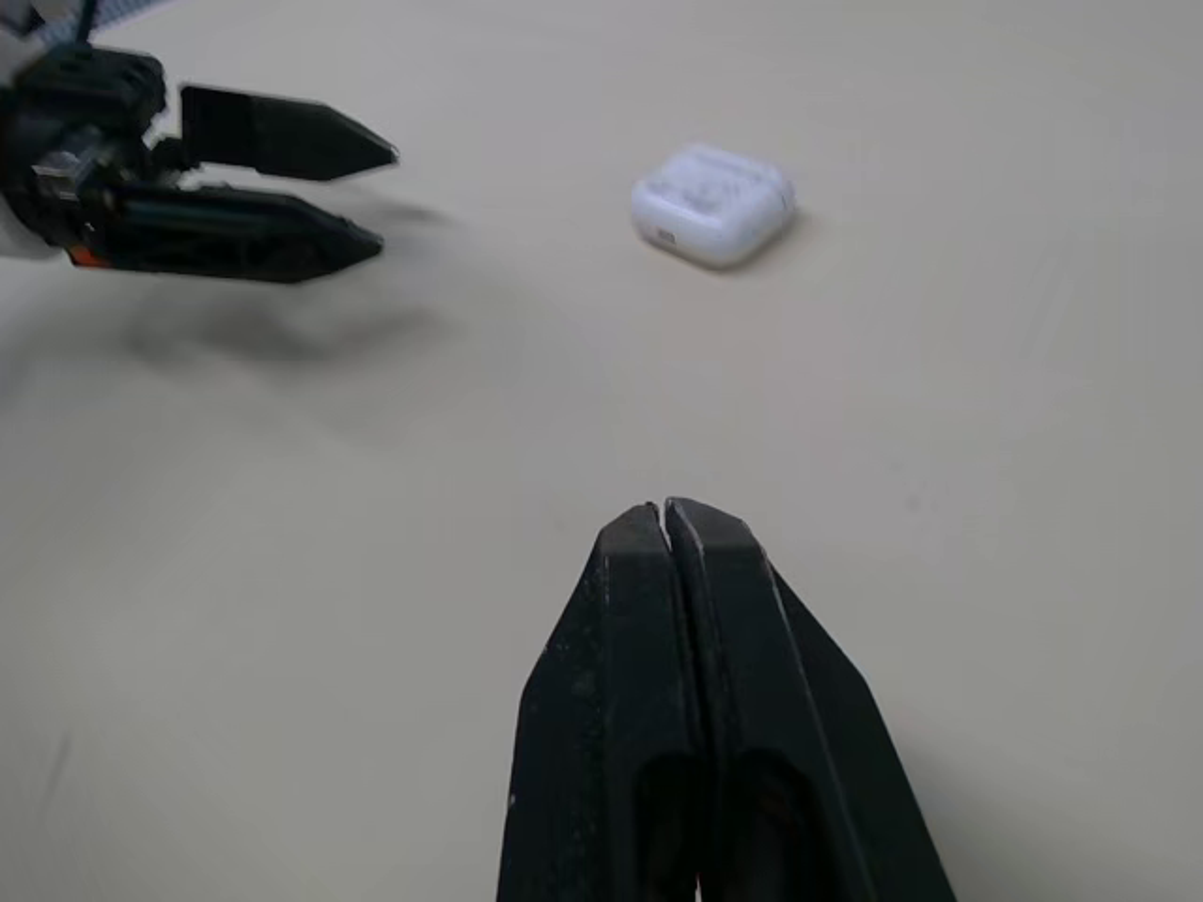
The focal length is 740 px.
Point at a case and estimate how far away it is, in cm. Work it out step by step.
Location: (713, 203)
Opposite edges: (639, 180), (782, 232)
Size in the image = √((782 − 639)² + (232 − 180)²) = 152 px
Real size ≈ 5.5 cm
Distance from the camera = focal length × real size / size in the image = 740 × 5.5 / 152 = 26.8 cm
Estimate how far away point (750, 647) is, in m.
0.065
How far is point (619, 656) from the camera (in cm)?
6.5
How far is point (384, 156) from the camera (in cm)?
29.3
